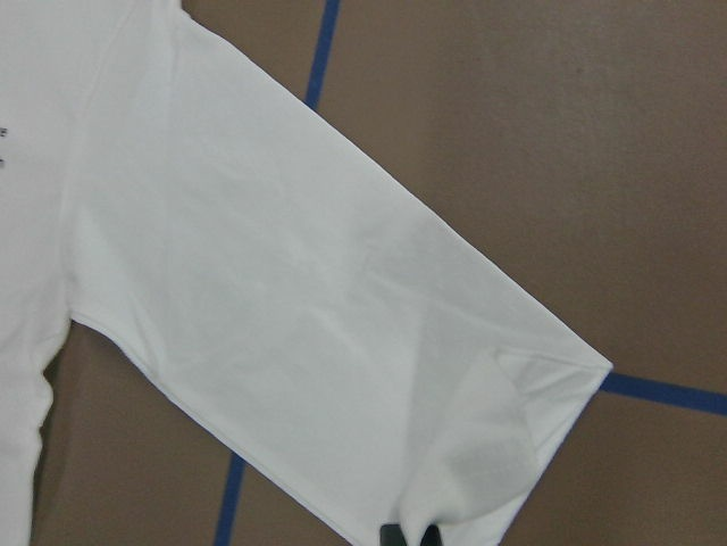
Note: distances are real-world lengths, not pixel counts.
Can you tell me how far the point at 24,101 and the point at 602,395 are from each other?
1.450ft

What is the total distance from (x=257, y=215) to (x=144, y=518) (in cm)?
19.8

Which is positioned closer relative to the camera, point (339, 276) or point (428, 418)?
point (428, 418)

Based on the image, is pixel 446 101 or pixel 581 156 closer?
pixel 581 156

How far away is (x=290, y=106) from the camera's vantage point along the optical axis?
338 millimetres

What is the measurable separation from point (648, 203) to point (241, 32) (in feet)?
0.907

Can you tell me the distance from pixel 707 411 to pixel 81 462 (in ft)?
1.191

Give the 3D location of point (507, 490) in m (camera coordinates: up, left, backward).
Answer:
(-0.096, -0.062, -0.231)

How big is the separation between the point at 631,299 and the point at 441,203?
113 millimetres

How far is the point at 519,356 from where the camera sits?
0.915 ft

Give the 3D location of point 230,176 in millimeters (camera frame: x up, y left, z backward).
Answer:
(61, 88, -342)

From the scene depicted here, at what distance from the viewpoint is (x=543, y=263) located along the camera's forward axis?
285 millimetres

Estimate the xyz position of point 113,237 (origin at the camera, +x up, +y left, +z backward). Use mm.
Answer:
(23, 171, -357)

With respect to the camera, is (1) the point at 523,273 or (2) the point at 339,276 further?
(2) the point at 339,276

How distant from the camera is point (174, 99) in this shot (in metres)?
0.362

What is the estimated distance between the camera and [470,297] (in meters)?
0.291

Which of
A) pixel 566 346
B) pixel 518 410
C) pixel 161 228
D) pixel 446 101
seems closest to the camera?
pixel 518 410

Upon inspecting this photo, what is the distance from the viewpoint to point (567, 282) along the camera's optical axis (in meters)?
0.280

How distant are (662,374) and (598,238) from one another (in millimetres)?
76

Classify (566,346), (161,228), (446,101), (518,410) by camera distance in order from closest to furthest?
(518,410), (566,346), (446,101), (161,228)

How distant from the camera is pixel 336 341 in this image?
307 mm

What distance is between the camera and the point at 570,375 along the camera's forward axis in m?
0.271

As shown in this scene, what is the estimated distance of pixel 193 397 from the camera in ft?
1.064
